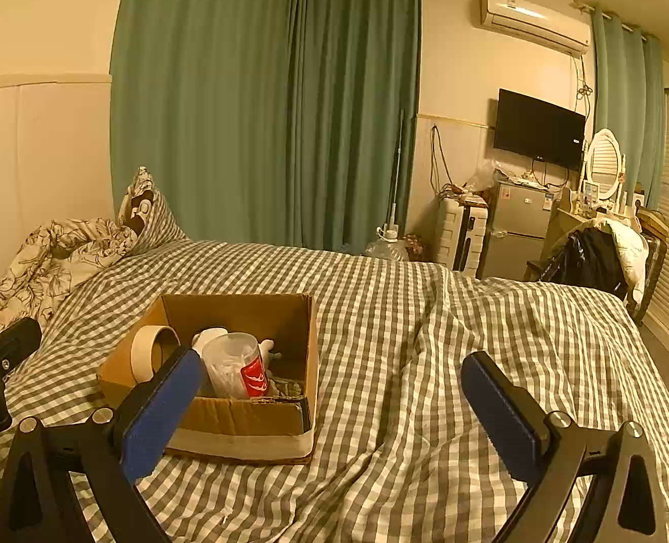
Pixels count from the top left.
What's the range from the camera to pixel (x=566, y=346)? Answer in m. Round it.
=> 0.37
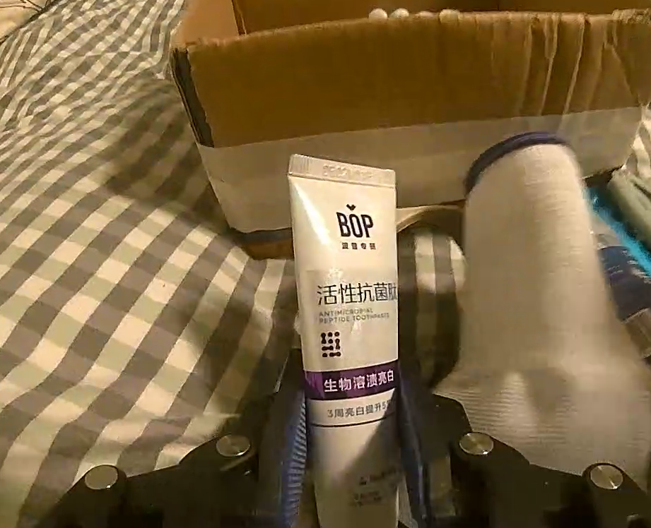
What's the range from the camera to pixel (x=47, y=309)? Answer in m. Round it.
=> 0.12
